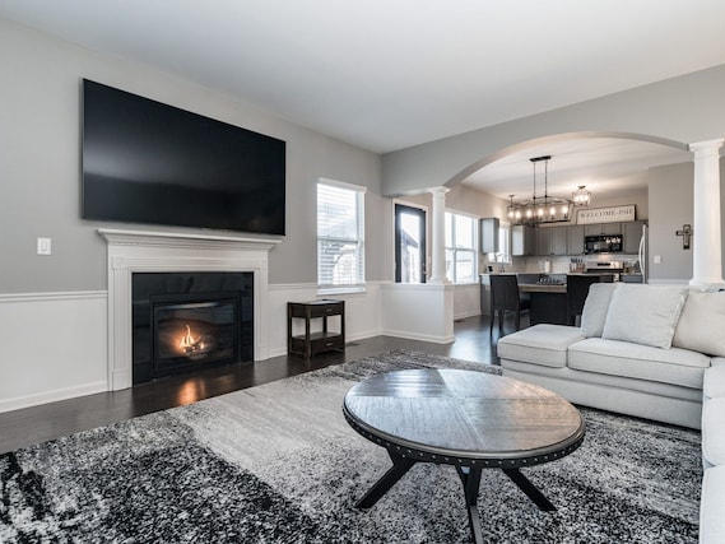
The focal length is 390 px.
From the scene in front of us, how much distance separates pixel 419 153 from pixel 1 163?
14.5 ft

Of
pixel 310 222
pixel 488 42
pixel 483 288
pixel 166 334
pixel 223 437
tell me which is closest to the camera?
pixel 223 437

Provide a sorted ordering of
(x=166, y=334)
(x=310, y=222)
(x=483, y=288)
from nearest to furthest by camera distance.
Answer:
(x=166, y=334)
(x=310, y=222)
(x=483, y=288)

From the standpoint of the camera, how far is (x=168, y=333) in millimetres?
3631

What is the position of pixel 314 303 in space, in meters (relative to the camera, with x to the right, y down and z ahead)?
(-0.56, 0.37, 4.50)

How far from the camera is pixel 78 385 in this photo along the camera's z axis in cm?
308

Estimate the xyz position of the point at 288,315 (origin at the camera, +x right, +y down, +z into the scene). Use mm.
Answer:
(-881, 516, 4622)

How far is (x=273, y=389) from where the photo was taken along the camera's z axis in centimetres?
323

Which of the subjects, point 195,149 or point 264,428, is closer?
point 264,428

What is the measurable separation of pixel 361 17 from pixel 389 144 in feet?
9.03

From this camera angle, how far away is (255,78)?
3601 millimetres

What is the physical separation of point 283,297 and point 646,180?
7150 millimetres

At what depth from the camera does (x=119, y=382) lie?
3266 millimetres

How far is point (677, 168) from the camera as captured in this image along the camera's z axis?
244 inches

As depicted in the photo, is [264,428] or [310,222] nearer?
[264,428]

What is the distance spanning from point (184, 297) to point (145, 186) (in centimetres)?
106

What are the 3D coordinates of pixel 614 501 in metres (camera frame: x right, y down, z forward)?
(1.08, 0.98, 1.66)

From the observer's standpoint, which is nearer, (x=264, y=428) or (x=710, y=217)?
(x=264, y=428)

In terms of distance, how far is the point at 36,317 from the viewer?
9.51ft

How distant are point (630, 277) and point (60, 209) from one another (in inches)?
321

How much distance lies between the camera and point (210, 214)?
12.7 ft

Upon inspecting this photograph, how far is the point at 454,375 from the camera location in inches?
82.1

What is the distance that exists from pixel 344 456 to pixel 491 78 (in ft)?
11.2
